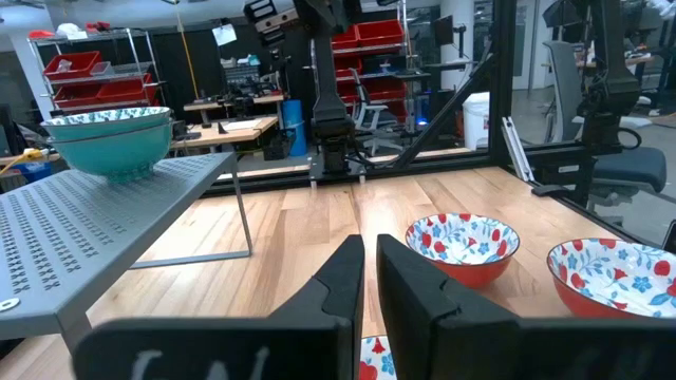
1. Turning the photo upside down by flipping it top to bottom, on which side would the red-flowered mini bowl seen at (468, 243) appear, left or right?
Right
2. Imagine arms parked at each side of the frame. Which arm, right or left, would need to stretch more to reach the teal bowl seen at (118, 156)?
Right
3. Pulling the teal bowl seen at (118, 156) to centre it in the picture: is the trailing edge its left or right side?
Left
